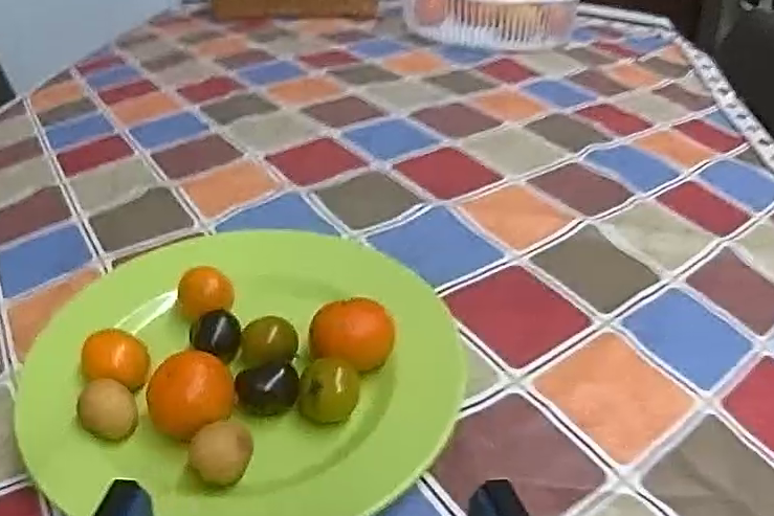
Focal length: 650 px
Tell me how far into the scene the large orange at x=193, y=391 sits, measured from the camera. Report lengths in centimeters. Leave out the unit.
27
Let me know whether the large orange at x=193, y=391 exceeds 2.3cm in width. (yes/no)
Yes.
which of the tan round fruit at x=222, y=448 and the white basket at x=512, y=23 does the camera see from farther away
white basket
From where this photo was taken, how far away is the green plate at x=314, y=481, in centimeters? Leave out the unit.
26
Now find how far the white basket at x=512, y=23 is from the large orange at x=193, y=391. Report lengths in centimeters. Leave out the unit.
69
